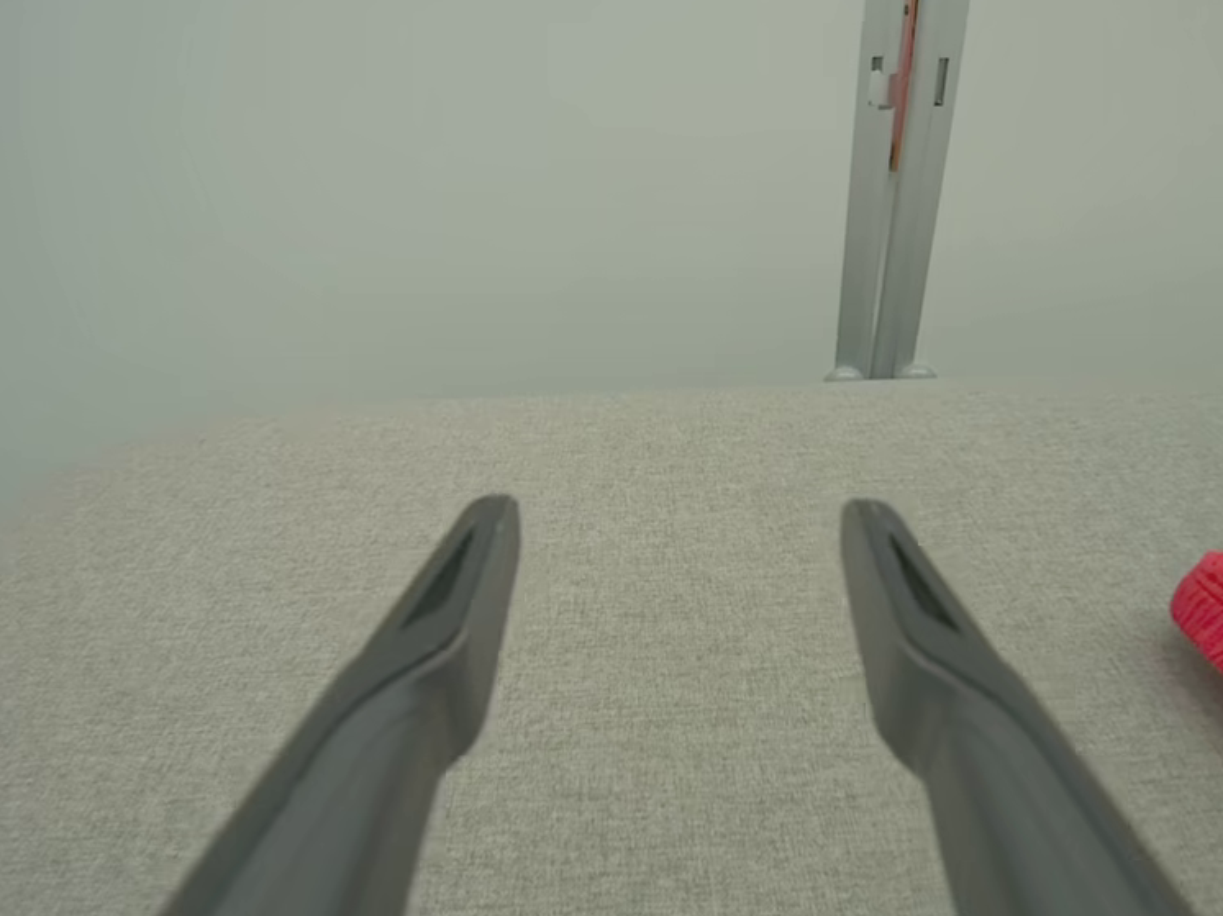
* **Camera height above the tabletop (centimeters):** 19.0
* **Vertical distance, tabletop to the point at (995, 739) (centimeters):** 12.9
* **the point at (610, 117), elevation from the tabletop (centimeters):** 8.8
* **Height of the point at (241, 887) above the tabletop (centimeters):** 13.7
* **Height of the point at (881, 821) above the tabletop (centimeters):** 0.0
